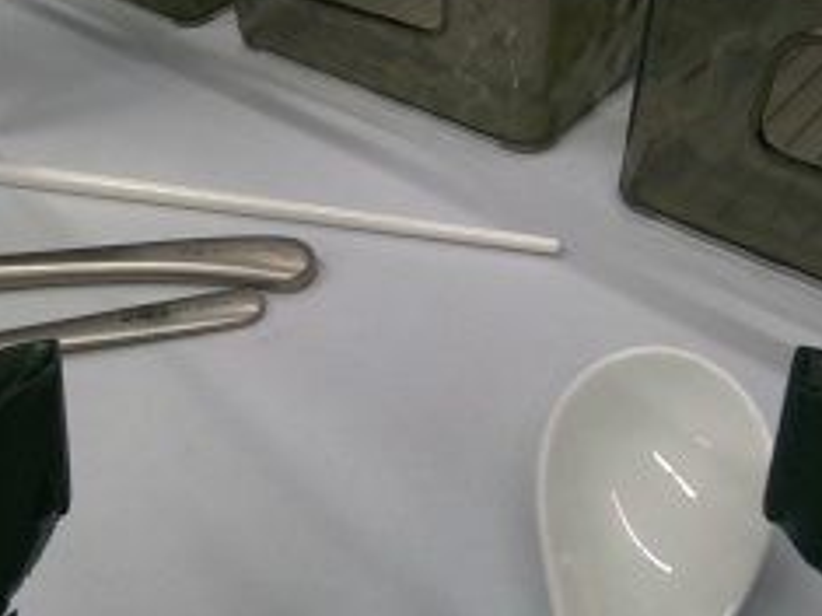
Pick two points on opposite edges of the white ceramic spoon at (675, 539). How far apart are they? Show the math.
Real size: about 3.8 cm
Endpoints: (543, 539), (767, 539)
Apparent size = 767 - 543 = 224 px
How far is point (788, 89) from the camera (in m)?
0.244
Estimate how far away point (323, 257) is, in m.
0.220
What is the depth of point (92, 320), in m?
0.208
